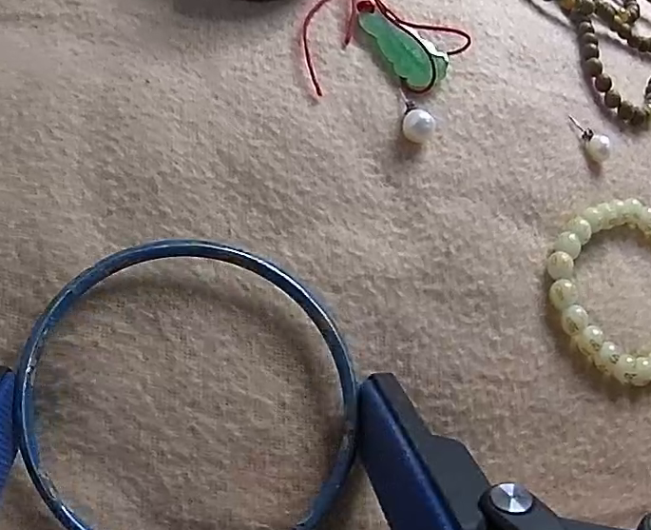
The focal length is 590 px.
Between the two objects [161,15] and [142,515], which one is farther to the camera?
[161,15]

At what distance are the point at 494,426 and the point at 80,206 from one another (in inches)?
4.34

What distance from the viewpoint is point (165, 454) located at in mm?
111

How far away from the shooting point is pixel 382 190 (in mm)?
148

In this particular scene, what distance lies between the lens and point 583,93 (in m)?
0.188

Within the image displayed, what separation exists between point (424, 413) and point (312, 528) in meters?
0.036

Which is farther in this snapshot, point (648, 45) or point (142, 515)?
point (648, 45)

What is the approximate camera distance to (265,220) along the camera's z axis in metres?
0.135

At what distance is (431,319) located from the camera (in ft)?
0.457

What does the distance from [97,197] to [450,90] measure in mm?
107

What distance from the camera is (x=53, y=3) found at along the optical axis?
141 mm

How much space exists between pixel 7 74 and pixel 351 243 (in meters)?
0.097

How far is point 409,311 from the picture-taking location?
0.453 feet

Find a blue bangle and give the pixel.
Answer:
(182, 252)

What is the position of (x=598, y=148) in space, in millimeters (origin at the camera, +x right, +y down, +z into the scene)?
(91, -35, 174)

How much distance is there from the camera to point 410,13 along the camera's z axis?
0.177 m

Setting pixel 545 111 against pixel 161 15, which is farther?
pixel 545 111

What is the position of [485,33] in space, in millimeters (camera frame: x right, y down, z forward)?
(58, -76, 184)
